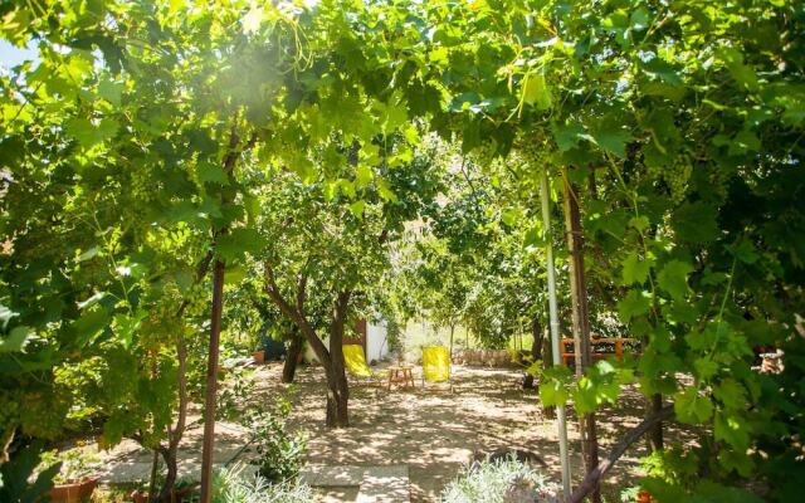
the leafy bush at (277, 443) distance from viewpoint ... 470 centimeters.
